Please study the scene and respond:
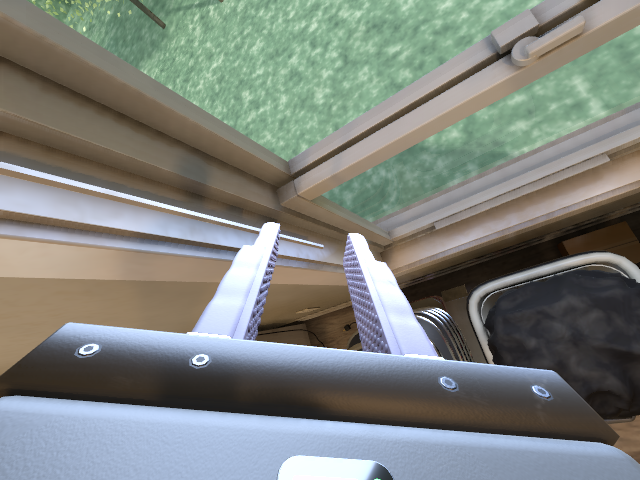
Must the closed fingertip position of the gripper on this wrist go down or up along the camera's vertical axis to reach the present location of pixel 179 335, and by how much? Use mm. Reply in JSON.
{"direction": "down", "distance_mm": 21}

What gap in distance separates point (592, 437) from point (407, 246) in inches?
35.19

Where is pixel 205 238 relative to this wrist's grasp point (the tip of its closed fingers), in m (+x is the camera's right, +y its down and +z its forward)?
(-0.132, -0.005, 0.150)

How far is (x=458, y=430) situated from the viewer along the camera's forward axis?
0.206ft

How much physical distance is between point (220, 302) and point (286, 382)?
5.1cm

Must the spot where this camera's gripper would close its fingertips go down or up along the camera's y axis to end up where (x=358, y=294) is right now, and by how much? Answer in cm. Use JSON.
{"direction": "down", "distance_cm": 2.4}

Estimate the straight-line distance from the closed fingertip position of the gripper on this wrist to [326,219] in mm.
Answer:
395

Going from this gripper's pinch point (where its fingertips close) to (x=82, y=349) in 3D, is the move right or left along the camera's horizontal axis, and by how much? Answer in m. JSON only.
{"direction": "left", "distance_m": 0.046}

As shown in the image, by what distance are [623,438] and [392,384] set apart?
1651mm

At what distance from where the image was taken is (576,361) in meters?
0.66

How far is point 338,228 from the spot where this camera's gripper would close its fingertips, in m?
0.47

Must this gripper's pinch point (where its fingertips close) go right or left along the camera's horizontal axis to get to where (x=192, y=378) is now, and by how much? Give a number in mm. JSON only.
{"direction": "left", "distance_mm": 21}

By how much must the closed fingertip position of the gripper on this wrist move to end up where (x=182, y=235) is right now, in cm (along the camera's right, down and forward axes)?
(-14.7, -0.8, 12.3)

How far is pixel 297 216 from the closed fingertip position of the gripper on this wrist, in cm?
32.6

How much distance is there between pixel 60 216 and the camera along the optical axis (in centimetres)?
23.7

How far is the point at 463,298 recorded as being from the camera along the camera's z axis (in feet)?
4.20

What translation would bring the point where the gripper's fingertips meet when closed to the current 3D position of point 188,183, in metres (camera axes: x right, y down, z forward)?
(-0.148, -0.069, 0.140)

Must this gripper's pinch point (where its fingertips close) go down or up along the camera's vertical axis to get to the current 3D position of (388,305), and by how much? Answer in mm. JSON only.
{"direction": "down", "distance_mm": 24}

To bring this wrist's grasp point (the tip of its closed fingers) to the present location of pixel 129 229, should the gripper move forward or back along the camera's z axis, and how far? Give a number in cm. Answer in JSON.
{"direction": "forward", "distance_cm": 7.3}

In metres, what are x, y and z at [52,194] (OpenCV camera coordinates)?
(-0.213, -0.036, 0.238)
